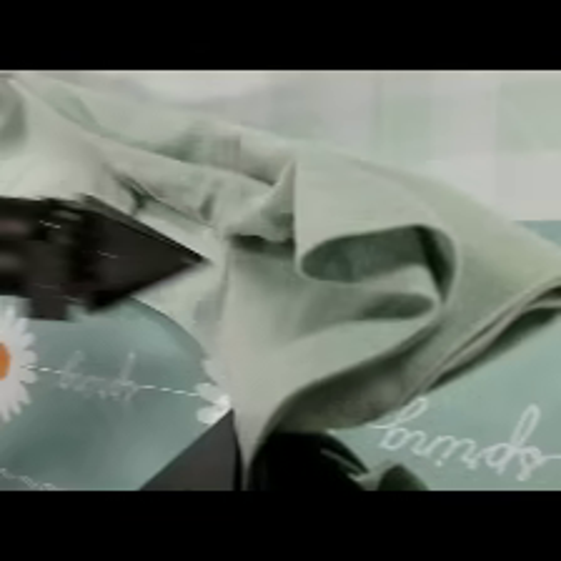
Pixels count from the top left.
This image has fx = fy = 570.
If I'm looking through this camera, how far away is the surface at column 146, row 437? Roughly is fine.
about 49 cm
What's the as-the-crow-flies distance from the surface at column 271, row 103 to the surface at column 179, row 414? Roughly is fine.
about 26 cm
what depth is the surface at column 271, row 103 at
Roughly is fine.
about 43 cm
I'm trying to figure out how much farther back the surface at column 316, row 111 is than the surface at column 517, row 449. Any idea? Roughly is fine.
about 7 cm
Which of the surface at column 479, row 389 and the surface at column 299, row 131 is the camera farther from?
the surface at column 299, row 131
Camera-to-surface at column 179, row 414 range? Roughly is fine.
about 47 cm
